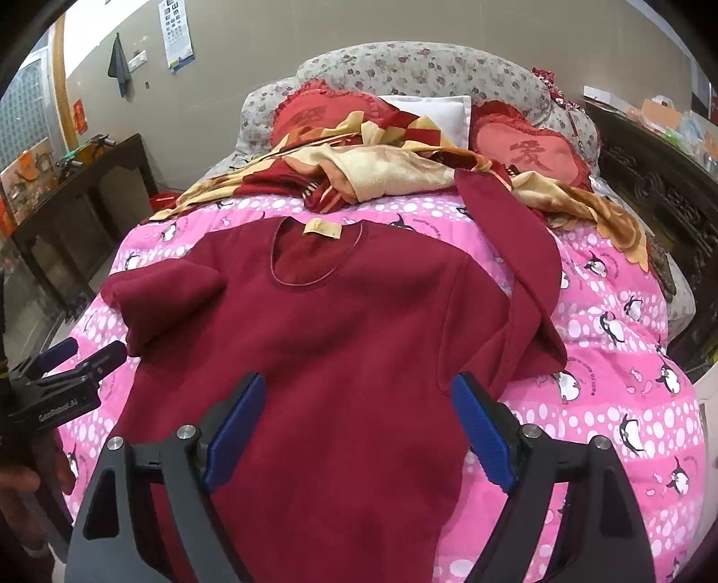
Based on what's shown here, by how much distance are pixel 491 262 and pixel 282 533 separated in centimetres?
32.7

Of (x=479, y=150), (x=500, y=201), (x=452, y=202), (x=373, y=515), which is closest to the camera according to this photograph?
(x=373, y=515)

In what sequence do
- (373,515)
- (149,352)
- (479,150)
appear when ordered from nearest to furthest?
1. (373,515)
2. (149,352)
3. (479,150)

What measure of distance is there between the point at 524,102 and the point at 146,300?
1.087 meters

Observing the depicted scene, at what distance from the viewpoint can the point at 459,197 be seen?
14.62 inches

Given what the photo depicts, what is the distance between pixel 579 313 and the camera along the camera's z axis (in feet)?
0.822

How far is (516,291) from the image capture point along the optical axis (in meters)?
0.223

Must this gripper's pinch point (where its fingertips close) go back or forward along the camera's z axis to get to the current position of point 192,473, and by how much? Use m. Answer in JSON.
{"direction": "back", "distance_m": 0.077}

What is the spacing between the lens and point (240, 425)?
82mm

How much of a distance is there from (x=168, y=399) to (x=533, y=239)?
0.424 m

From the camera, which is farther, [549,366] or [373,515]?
[549,366]

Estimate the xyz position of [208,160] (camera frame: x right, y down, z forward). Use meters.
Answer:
(-0.846, -0.791, 1.231)

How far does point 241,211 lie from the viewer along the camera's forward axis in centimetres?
37.4

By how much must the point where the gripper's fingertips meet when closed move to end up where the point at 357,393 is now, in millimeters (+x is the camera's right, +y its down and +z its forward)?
(-3, 38, 86)

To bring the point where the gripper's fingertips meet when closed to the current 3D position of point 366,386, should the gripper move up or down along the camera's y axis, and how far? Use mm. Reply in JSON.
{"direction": "down", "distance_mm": 33}

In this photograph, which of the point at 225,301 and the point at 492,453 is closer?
the point at 492,453

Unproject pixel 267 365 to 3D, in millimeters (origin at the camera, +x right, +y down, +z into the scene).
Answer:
(-82, 57, 231)

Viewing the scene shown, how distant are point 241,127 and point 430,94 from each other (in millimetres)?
675

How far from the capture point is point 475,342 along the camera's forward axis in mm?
223

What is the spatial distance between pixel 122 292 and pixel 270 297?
167 millimetres

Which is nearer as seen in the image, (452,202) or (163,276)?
(163,276)

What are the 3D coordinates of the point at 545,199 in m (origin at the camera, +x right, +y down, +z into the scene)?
(0.324, -0.179, 0.380)

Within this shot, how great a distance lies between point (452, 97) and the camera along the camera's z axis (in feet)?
2.090

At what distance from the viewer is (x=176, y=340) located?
0.261m

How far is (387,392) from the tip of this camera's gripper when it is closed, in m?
0.095

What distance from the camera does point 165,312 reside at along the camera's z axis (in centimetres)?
24.9

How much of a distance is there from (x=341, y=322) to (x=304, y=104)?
74.3 cm
